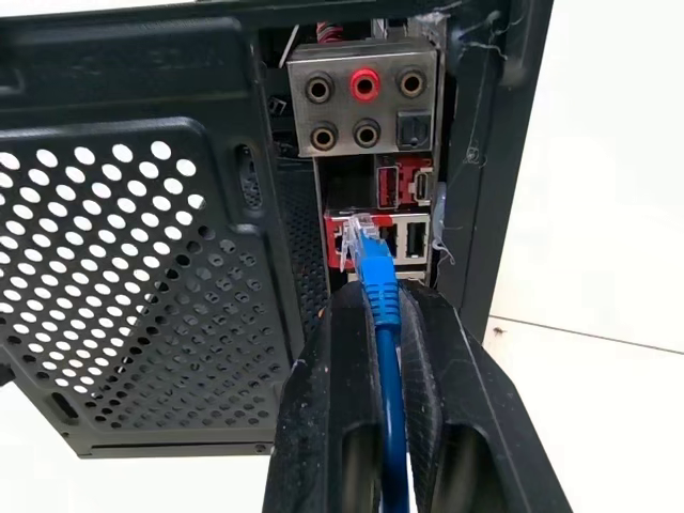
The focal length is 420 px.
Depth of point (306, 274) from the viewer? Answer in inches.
5.6 in.
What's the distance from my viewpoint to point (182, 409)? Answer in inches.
7.1 in.
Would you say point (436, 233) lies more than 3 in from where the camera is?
Yes.
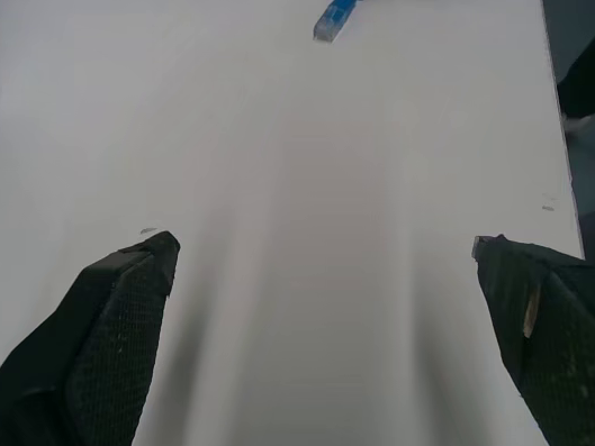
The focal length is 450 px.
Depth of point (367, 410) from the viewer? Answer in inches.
5.4 in.
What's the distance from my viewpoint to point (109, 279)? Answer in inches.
2.9 in.
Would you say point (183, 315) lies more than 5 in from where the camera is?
Yes.
